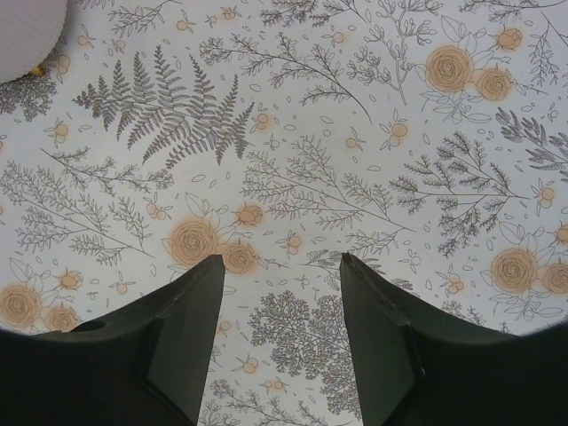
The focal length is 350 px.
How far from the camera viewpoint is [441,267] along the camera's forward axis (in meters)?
0.301

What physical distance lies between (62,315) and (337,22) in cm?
35.4

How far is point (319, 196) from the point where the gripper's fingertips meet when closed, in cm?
15.9

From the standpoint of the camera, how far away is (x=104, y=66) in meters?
0.300

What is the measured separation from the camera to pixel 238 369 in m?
0.311

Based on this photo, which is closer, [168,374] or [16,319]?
[168,374]

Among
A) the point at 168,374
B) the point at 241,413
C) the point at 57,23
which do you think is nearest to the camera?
the point at 168,374

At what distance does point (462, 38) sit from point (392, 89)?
7.2 cm

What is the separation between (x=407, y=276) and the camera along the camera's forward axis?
302mm

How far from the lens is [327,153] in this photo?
29.9cm

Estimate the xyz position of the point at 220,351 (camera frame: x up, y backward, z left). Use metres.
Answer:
(-0.121, -0.311, 0.057)

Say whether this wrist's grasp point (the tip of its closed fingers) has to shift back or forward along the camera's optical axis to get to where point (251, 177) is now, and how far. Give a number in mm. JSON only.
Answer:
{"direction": "forward", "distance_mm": 153}

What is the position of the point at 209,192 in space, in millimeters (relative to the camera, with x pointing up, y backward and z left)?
(22, -303, 66)

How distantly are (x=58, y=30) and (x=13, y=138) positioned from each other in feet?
0.337

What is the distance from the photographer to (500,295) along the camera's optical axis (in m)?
0.301

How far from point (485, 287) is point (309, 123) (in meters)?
0.208

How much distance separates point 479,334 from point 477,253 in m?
0.266

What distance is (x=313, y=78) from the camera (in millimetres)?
296

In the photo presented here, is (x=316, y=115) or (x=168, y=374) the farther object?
(x=316, y=115)

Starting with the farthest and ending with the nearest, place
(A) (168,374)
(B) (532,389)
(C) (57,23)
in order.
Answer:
(C) (57,23) → (A) (168,374) → (B) (532,389)

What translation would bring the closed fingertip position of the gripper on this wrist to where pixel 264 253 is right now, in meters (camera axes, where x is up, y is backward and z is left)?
(-0.013, -0.156, 0.016)

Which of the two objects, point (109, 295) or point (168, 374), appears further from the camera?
point (109, 295)

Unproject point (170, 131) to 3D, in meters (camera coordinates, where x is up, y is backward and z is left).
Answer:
(0.074, -0.302, 0.099)

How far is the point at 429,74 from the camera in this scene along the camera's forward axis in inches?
11.53

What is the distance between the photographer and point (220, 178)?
303mm

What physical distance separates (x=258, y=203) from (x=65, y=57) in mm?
212

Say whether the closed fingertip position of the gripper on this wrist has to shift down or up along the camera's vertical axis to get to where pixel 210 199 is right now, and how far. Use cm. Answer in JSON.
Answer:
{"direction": "up", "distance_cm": 3.4}
